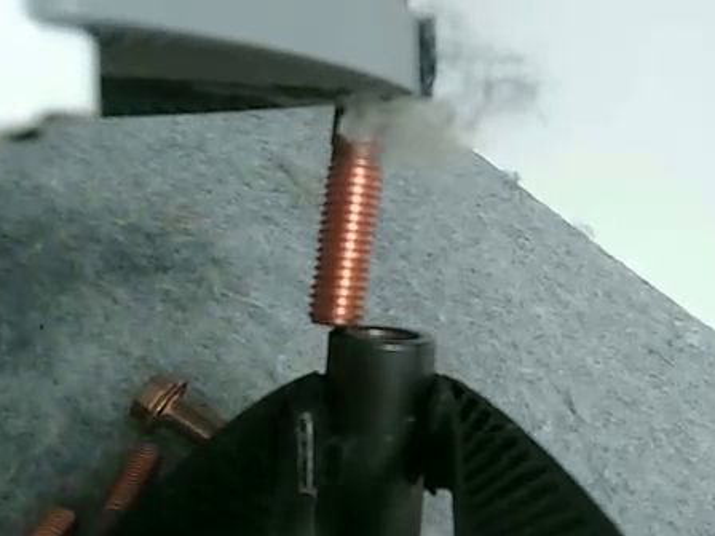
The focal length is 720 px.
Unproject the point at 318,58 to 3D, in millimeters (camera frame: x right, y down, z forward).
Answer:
(-4, -23, 81)

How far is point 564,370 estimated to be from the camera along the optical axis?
0.34m

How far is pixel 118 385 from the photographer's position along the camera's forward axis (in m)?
0.24

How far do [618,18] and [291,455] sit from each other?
415 mm

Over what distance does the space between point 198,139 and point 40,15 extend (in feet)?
1.10

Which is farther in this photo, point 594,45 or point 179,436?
point 594,45

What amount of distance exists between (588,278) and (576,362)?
9.0 cm

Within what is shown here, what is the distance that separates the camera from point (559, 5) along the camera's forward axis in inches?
17.91

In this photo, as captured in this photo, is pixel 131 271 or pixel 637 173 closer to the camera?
pixel 131 271

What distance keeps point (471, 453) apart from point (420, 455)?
1.4 cm

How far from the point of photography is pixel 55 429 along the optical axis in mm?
224

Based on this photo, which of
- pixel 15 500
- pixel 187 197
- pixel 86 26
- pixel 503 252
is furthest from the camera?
pixel 503 252

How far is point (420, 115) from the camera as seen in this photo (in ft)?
0.35

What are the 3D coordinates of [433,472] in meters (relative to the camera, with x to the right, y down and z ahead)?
(0.012, 0.032, 0.114)

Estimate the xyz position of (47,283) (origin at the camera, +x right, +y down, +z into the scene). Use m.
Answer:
(-0.110, 0.005, 0.267)

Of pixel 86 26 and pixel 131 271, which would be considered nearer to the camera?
pixel 86 26

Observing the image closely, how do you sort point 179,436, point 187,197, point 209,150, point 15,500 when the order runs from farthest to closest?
1. point 209,150
2. point 187,197
3. point 179,436
4. point 15,500

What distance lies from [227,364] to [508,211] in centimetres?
24.9

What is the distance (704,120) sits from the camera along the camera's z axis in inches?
16.35

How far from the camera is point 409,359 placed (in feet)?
0.36

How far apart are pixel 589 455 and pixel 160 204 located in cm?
21.8

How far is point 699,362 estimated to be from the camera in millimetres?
401

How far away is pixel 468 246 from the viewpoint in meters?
0.41
